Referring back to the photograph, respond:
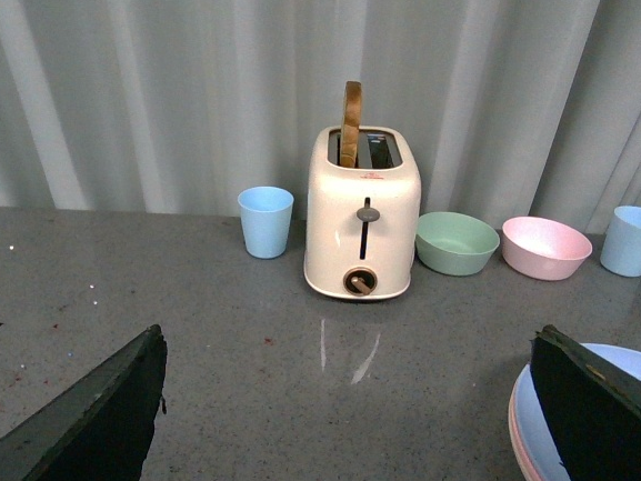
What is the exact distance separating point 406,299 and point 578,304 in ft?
0.742

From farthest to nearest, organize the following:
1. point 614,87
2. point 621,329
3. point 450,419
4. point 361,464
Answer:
point 614,87
point 621,329
point 450,419
point 361,464

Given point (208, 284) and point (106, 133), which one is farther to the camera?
point (106, 133)

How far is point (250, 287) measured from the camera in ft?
1.909

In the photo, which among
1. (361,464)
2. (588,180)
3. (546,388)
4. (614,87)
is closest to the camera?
(546,388)

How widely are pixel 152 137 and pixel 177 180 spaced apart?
0.288 ft

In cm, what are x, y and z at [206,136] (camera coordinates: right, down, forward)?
(-18.1, -16.5, 69.9)

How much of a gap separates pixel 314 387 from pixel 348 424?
53mm

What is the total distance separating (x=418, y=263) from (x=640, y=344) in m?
0.280

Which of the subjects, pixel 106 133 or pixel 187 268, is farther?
pixel 106 133

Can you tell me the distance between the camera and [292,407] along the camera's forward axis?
16.53 inches

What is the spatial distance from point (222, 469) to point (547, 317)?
16.77 inches

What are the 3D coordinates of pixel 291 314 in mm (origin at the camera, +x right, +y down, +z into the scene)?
(-35, 90, 537)

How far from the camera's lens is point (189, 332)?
0.500 meters

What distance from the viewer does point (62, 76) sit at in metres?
0.633

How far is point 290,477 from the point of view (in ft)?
1.176

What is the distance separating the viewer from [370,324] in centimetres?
52.9

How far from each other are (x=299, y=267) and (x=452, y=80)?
33.2 centimetres

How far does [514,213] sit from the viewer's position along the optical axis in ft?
2.352

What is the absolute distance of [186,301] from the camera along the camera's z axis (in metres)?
0.547

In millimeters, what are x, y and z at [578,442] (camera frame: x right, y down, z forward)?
(50, 39, 85)

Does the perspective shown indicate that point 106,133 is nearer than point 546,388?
No

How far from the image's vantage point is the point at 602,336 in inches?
21.00
